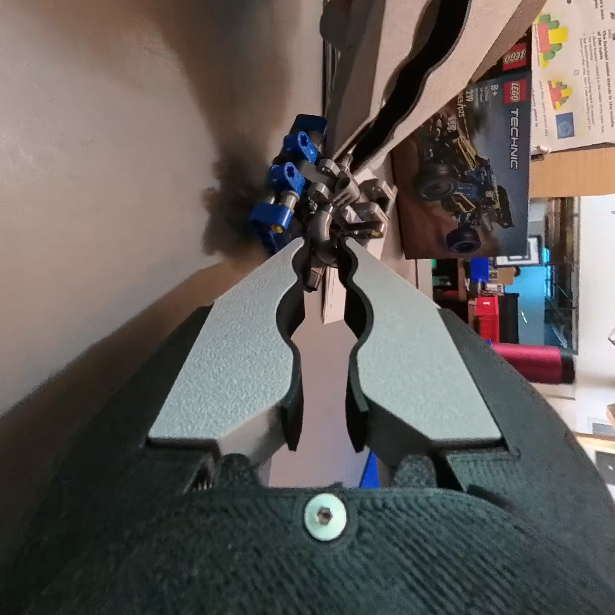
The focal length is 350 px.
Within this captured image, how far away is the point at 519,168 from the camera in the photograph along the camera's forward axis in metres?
0.343

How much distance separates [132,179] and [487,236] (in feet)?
1.278

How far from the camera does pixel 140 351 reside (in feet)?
0.385

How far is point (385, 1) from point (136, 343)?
0.460ft

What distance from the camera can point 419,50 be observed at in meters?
0.139

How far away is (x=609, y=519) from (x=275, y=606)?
5.0 cm

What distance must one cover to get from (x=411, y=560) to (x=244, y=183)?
0.148 meters

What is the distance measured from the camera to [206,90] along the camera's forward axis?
0.440ft

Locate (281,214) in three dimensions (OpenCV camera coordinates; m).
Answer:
(-0.010, -0.036, 0.131)

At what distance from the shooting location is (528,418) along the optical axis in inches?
2.66

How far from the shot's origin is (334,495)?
0.056m

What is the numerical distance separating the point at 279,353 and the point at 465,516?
0.046m

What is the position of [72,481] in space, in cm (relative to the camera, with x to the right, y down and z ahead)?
(-3.8, 2.7, 6.3)

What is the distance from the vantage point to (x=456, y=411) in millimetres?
69

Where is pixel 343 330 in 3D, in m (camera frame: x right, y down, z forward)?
(0.029, 0.016, 0.274)

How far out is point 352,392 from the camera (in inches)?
2.93

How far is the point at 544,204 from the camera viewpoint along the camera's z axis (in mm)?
1342
